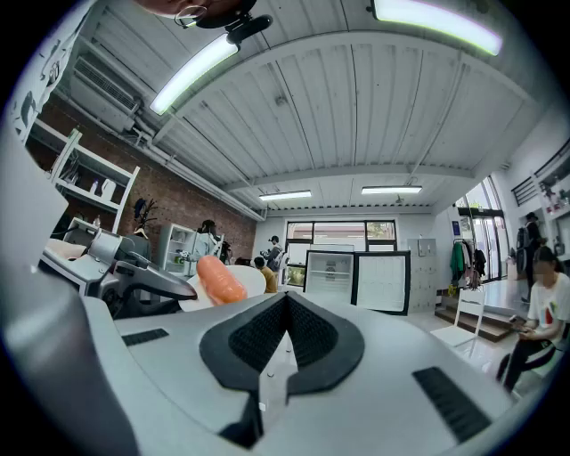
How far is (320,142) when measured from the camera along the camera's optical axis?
70.84 inches

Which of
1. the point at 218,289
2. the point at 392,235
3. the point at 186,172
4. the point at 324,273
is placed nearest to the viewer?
the point at 218,289

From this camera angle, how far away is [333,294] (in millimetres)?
1136

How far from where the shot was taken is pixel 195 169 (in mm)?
2633

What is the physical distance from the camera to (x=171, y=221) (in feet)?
6.895

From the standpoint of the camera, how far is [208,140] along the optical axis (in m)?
1.851

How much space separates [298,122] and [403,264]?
1923 millimetres

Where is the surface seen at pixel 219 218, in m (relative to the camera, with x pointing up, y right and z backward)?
(0.208, -1.713, -3.211)

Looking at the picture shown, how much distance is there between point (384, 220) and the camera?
3577 millimetres

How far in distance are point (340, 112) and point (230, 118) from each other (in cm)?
145.7

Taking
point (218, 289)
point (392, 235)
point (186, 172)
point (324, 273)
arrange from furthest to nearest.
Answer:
point (392, 235) > point (186, 172) > point (324, 273) > point (218, 289)

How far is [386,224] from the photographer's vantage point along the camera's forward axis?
139.60 inches

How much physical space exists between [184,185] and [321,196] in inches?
125.59

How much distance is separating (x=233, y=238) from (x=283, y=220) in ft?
5.624

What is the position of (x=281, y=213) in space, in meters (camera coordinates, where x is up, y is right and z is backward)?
(0.450, -0.169, -4.455)

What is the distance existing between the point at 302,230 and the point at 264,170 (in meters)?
2.360

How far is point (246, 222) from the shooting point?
4222mm

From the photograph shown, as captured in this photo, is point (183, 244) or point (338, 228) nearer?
point (183, 244)

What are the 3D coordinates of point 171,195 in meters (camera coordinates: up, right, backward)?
(0.601, -2.212, -2.083)

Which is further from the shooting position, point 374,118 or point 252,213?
point 252,213

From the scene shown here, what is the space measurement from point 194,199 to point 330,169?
2.838 metres

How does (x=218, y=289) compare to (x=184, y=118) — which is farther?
(x=184, y=118)

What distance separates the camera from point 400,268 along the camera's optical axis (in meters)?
0.751
